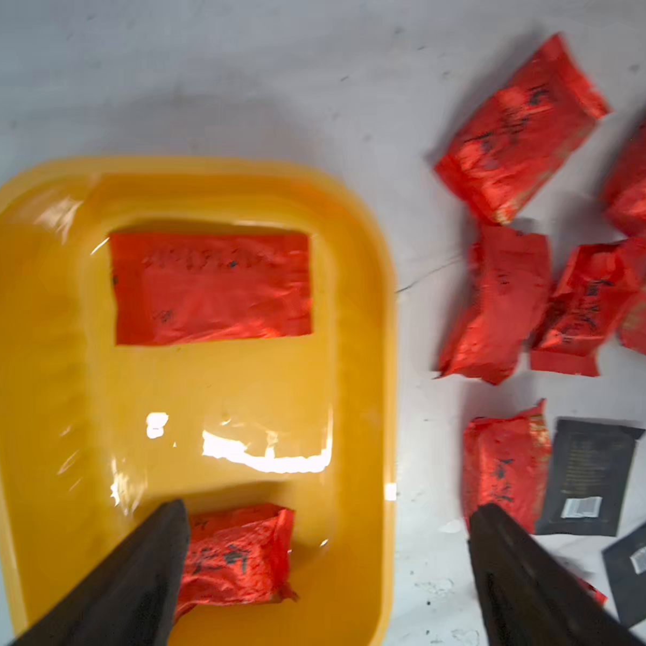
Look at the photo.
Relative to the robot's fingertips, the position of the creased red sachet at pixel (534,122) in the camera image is higher.
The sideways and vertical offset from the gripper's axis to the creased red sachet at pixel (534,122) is 11 centimetres to the right and 9 centimetres up.
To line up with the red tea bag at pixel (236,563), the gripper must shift left.
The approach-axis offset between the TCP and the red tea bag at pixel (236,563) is 6 centimetres.
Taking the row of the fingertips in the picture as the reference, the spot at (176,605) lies below it.
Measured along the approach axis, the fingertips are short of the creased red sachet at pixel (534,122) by 16 centimetres.
